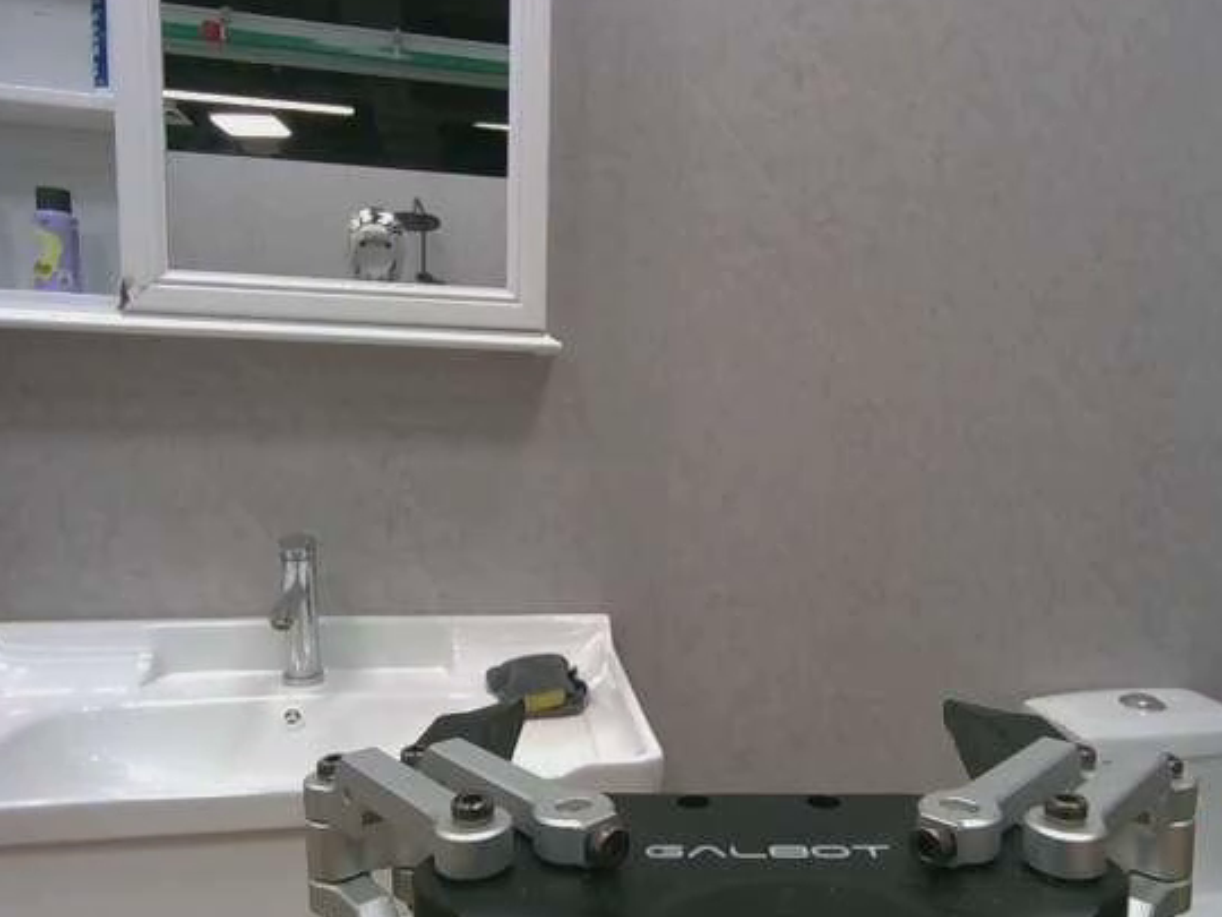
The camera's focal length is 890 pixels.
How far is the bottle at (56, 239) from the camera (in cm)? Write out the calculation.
Physical span: about 11.3 cm
Opposite edges: (56, 189), (56, 290)
Apparent span = 290 - 189 = 101 px
Depth = focal length * physical span / apparent span = 890 * 11.3 / 101 = 99.6 cm
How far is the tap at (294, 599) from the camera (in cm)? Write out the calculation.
Physical span: about 18.9 cm
Opposite edges: (291, 535), (299, 685)
Apparent span = sqrt((299 - 291)^2 + (685 - 535)^2) = 150 px
Depth = focal length * physical span / apparent span = 890 * 18.9 / 150 = 112.1 cm
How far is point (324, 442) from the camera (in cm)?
111.7
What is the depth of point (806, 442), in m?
1.244
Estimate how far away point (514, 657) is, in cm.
114.2
